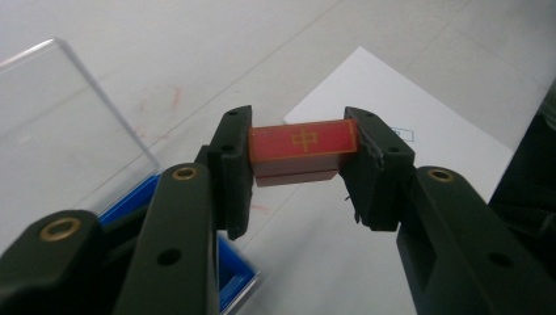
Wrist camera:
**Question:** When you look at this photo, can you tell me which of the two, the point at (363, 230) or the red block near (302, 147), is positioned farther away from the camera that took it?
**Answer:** the point at (363, 230)

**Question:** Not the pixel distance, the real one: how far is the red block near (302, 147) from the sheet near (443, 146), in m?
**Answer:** around 0.175 metres

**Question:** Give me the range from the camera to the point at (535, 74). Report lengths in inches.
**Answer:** around 10.5 inches

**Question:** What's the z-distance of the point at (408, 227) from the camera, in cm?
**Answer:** around 7.9 centimetres

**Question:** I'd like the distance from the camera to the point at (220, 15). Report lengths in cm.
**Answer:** around 25.0 centimetres

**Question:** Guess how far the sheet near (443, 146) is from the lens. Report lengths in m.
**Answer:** around 0.219 metres

